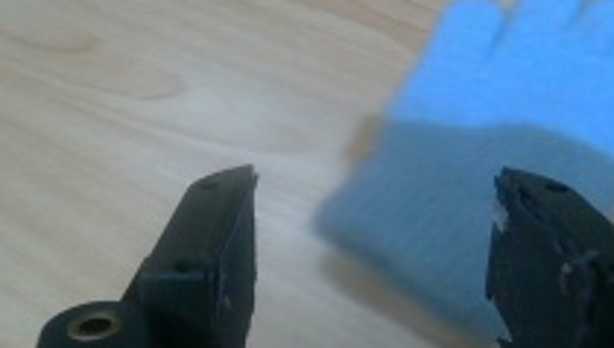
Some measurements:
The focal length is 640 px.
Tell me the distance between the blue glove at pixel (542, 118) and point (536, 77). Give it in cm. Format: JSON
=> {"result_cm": 1.6}
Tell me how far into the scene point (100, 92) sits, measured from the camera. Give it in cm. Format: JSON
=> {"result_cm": 21.9}
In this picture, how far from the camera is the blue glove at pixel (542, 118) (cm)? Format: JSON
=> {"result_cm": 17.8}
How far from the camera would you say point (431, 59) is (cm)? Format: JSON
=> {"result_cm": 20.2}
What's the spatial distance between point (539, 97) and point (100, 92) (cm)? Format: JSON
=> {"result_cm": 14.2}
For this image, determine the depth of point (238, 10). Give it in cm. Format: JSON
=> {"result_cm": 23.1}
